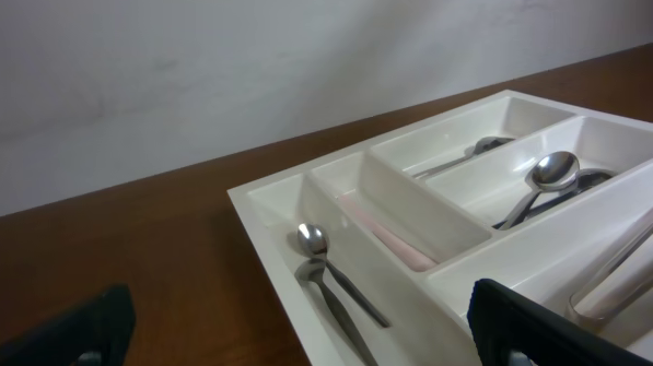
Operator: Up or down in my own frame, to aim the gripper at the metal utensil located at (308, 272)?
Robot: down
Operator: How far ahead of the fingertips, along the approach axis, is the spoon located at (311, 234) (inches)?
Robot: 9.0
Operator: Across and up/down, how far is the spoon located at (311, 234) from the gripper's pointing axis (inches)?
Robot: right: 0.3 / down: 5.6
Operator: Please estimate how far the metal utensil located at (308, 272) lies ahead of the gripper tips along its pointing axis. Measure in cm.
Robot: 18.6
